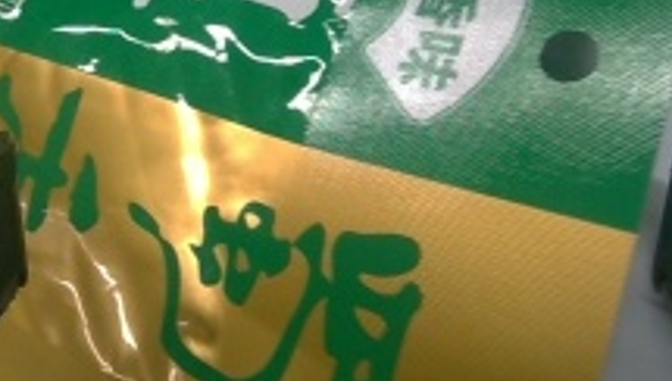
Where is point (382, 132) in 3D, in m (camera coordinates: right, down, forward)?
(0.007, -0.009, 0.106)

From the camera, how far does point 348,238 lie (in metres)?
0.10

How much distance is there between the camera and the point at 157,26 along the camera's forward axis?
117 mm

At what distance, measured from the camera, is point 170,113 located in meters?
0.11

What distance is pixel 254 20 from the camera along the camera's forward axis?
0.376 ft

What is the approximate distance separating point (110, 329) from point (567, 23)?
0.278 feet

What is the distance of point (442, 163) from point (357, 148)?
1.3cm

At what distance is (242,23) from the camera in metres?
0.12

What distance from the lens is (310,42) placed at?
112 millimetres

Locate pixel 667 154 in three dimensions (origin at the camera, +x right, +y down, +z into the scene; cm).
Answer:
(5.0, -0.6, 10.8)

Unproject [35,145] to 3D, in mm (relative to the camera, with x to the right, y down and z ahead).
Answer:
(-53, -8, 116)

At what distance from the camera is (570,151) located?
97 millimetres

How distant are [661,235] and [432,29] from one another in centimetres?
4.4

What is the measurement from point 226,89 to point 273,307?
37mm

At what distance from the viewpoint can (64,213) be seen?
0.11m

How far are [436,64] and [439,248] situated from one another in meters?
0.03

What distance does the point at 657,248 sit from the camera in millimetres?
96

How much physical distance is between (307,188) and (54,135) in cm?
4.7
